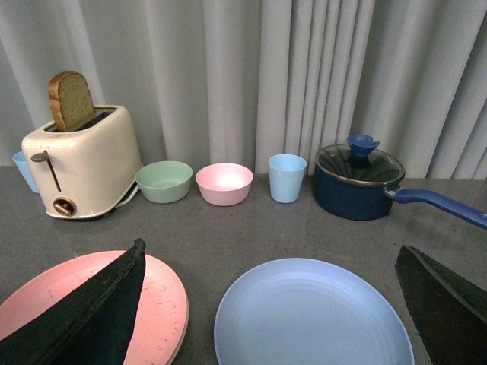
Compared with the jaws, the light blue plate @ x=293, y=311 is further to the right in the image.
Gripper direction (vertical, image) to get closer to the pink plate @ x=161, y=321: down.
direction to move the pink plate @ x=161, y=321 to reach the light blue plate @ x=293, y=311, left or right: right
